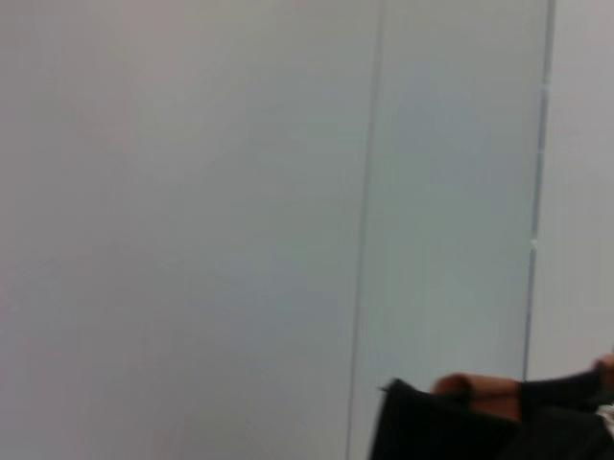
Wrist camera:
- Which is the more faraway one, pixel (54, 408) or pixel (495, 235)?
- pixel (495, 235)
- How much larger is the depth of pixel (178, 314) than that of pixel (70, 295)?
- 5.8 cm
- Tell me the distance from the viewpoint to pixel (521, 243).
- 83.0 cm
- Is pixel (463, 21) more distant from the camera than 38 cm?
- yes
- please estimate depth for pixel (504, 133)
- 76.8 cm
- How far is pixel (70, 295) away from pixel (495, 235)?
- 56.9 cm
